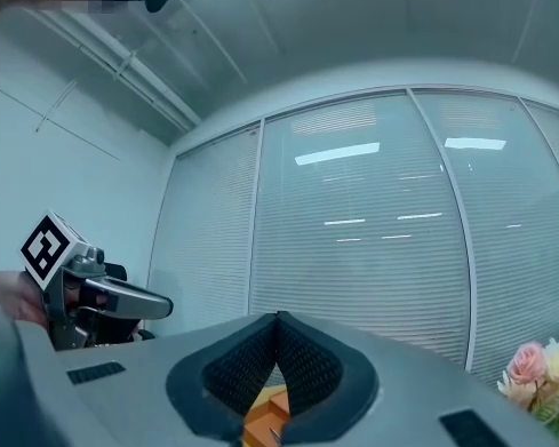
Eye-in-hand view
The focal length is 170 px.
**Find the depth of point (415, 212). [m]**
About 0.670 m from the camera.

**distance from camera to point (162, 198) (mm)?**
Somewhere near 1469 mm.

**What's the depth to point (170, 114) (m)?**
Approximately 1.415 m.

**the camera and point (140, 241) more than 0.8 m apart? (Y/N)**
Y

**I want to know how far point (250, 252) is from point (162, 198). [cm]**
It's about 117.4 cm.

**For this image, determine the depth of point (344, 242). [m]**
Estimated at 0.767 m.

